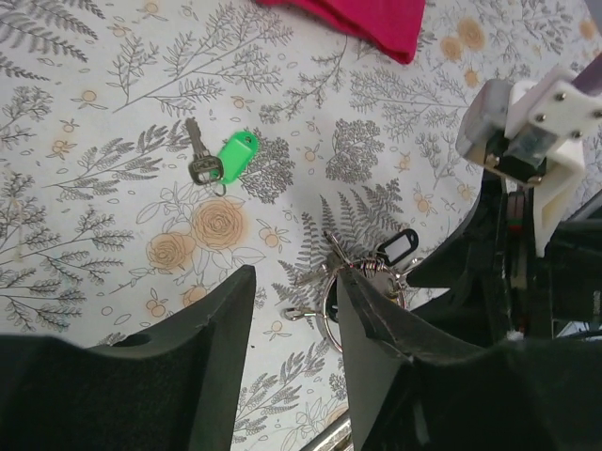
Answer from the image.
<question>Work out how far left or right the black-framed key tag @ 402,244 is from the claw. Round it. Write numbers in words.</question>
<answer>Nine centimetres to the right</answer>
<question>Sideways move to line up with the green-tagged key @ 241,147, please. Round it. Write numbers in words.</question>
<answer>Four centimetres to the left</answer>
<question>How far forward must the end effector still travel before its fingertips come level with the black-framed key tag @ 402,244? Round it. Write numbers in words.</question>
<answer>Twelve centimetres</answer>
